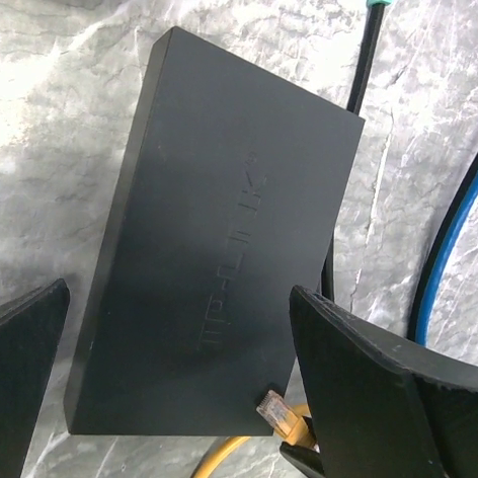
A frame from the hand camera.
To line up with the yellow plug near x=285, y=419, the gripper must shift right.
